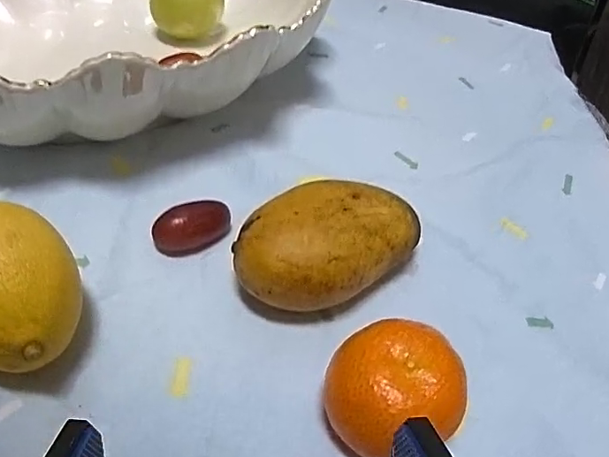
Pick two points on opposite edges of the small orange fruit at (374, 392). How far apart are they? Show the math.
Real span ≈ 4.4 cm
Endpoints: (325, 410), (462, 363)
Apparent span = √((462 − 325)² + (410 − 363)²) = 145 px
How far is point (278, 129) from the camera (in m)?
0.28
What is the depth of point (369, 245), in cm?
19.0
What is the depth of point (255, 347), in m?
0.19
